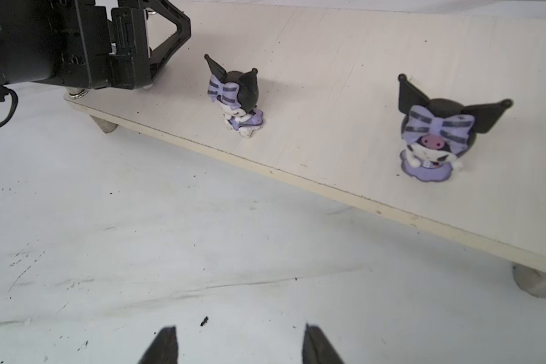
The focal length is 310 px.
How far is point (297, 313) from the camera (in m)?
0.247
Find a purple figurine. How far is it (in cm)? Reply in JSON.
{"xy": [441, 126], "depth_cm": 16.6}
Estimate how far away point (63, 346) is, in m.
0.285
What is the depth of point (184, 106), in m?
0.316
